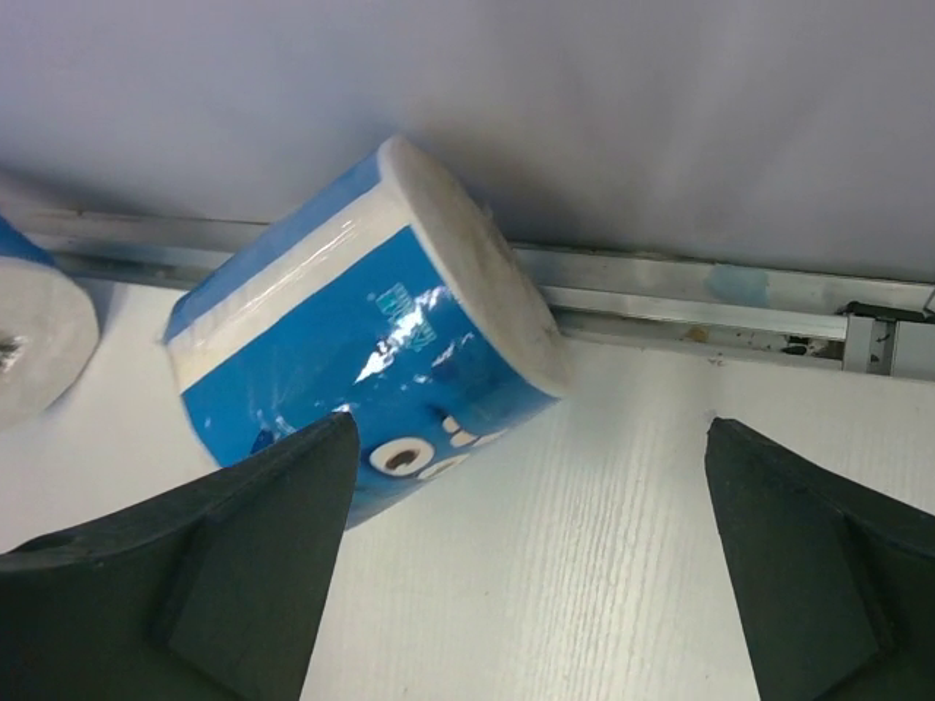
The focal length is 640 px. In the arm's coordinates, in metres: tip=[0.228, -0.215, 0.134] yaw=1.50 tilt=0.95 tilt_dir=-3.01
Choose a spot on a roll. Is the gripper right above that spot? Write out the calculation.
Roll: at (373, 317)
Spot straight below the gripper: (616, 406)
Offset right in the picture ≈ -0.052 m
Offset up in the picture ≈ 0.029 m
Picture right, in the arm's axes = (cos(yaw), sin(yaw)) = (cos(1.50), sin(1.50)) = (0.071, 0.997)
Picture up, in the arm's axes = (-sin(yaw), cos(yaw)) = (-0.997, 0.071)
Move = offset right × picture right + offset up × picture up = -0.052 × (0.071, 0.997) + 0.029 × (-0.997, 0.071) = (-0.033, -0.050) m
Goal = tip + move = (0.228, -0.215) + (-0.033, -0.050) = (0.195, -0.265) m
Length of the move = √((-0.033)² + (-0.050)²) = 0.060 m
Lined up (within 0.02 m)? 0.060 ≥ 0.02, so no
